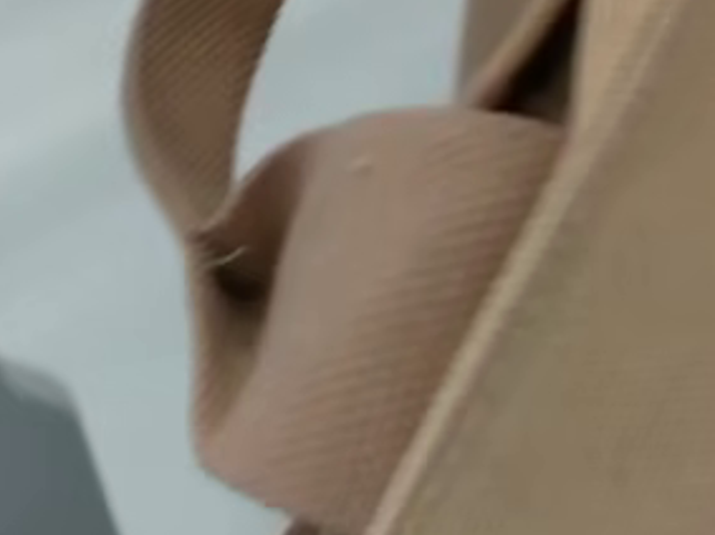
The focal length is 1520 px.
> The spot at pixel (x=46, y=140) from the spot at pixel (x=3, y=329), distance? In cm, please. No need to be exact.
12cm.
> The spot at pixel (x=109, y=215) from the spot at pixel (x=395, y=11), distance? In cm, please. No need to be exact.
15cm.
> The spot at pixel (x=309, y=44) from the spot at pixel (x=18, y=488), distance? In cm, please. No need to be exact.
50cm.
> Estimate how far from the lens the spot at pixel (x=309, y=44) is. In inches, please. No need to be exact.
25in.
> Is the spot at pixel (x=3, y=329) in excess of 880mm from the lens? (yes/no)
No.
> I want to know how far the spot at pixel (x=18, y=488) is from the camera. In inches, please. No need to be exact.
40in.
